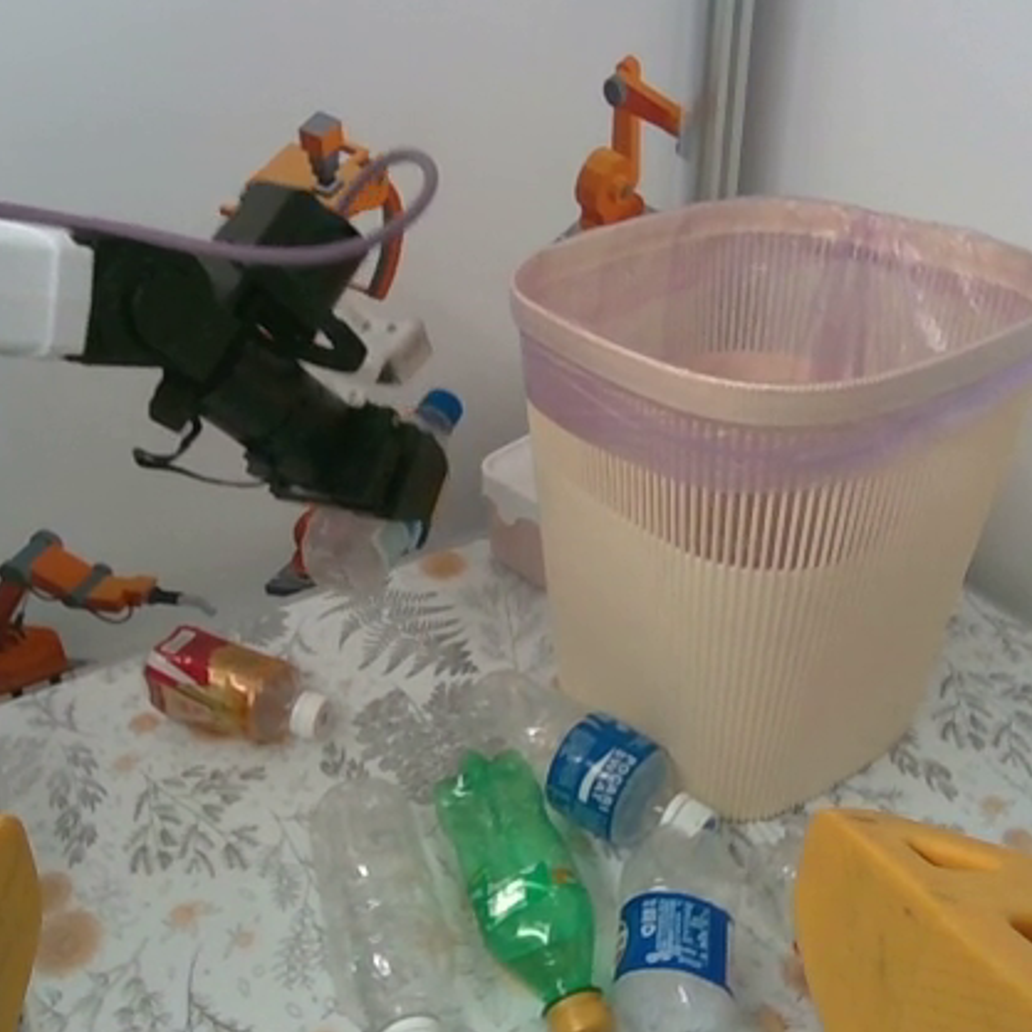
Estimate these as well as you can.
Looking at the picture, what's the actual width of the bin, in cm?
25.0 centimetres.

i need the depth for the bin
I need it in cm.
46.9 centimetres.

